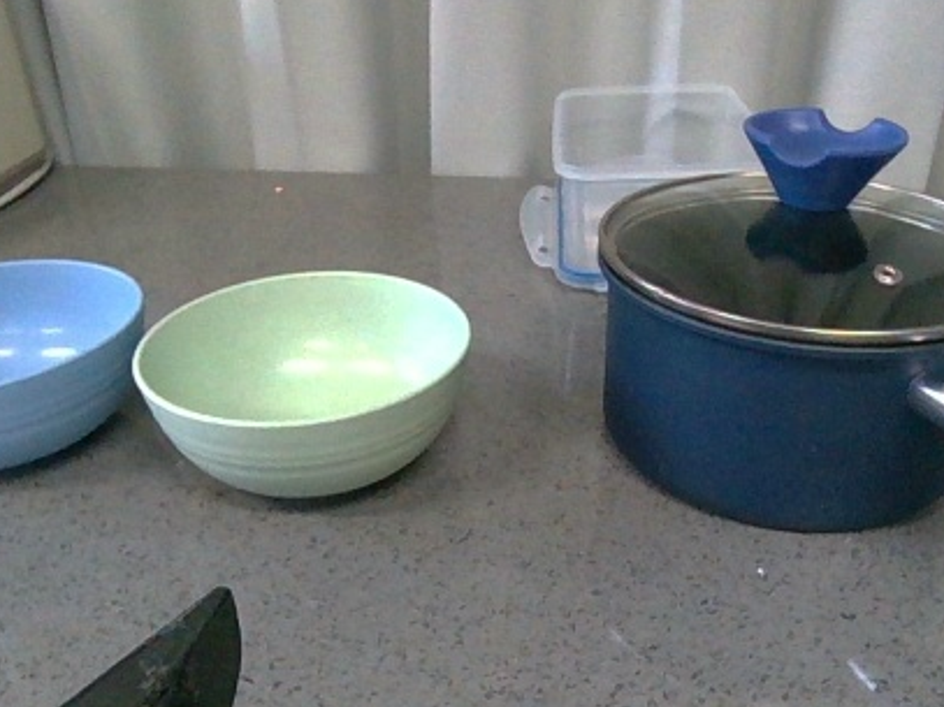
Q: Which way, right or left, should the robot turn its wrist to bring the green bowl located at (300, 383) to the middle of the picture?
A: left
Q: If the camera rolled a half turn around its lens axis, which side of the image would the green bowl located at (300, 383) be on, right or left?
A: right
